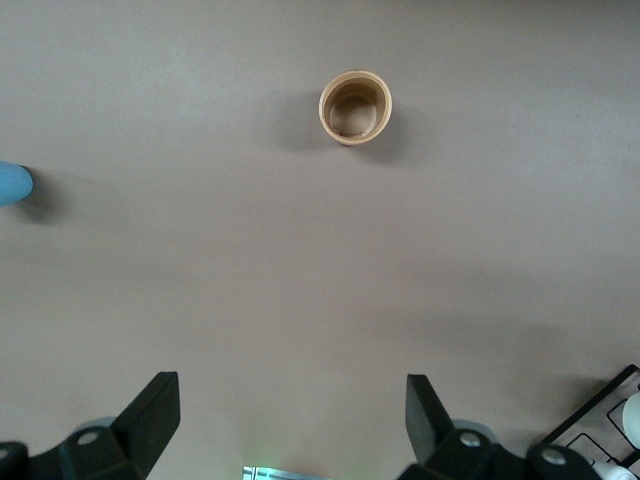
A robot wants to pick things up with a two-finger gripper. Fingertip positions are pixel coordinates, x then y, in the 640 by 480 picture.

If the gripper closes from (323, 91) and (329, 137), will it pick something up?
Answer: No

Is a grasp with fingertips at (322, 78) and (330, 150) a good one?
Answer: Yes

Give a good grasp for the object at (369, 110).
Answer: [[341, 72], [345, 149]]

